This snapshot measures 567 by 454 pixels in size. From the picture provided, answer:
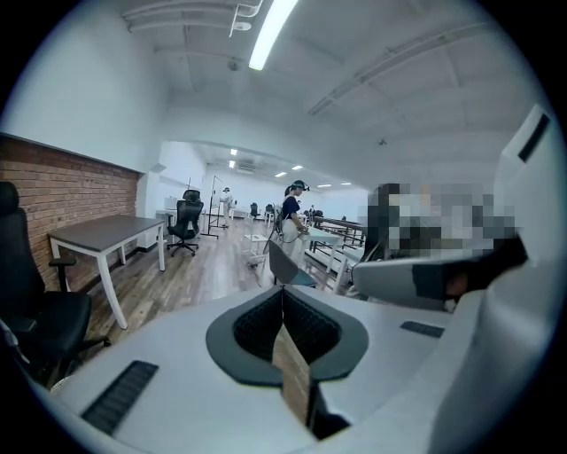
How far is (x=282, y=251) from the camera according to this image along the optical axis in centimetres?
106.1

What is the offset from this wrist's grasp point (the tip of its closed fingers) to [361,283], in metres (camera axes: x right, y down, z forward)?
(0.056, -0.006, -0.020)

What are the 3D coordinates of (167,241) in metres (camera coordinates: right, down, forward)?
(-2.474, 0.401, 2.410)

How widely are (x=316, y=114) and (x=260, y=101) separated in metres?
1.244

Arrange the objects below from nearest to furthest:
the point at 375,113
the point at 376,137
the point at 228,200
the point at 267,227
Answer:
the point at 375,113, the point at 376,137, the point at 228,200, the point at 267,227

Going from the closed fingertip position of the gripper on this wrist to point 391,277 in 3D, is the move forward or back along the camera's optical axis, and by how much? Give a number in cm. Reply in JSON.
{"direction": "back", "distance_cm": 4.2}

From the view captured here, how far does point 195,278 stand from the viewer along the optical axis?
1.557 meters

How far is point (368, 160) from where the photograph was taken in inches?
123.95

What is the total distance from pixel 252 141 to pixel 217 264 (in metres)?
2.301

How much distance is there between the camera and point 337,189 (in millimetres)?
5049

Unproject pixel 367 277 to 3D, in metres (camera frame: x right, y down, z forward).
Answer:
(0.065, 0.041, 0.086)

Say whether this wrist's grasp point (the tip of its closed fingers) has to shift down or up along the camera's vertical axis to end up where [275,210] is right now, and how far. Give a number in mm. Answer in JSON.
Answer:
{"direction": "up", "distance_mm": 242}

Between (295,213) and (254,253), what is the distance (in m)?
1.386

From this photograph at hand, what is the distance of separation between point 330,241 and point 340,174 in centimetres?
190.1

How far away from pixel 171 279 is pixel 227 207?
3431 millimetres

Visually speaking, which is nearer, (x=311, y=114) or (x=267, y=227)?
(x=311, y=114)

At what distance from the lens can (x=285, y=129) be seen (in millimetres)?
2386

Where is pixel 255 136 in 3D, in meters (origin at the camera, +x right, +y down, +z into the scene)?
(-0.464, -1.622, 2.222)

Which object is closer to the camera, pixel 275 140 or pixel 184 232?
pixel 184 232

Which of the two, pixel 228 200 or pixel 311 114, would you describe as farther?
pixel 228 200

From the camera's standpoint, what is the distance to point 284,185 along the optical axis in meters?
5.696

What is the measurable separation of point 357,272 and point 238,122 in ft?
9.298

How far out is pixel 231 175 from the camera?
5099 millimetres

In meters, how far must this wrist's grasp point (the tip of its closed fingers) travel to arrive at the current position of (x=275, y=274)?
1.271

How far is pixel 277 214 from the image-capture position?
1925mm

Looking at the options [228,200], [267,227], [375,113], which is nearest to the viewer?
[375,113]

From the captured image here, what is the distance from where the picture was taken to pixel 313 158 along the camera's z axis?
2.748 meters
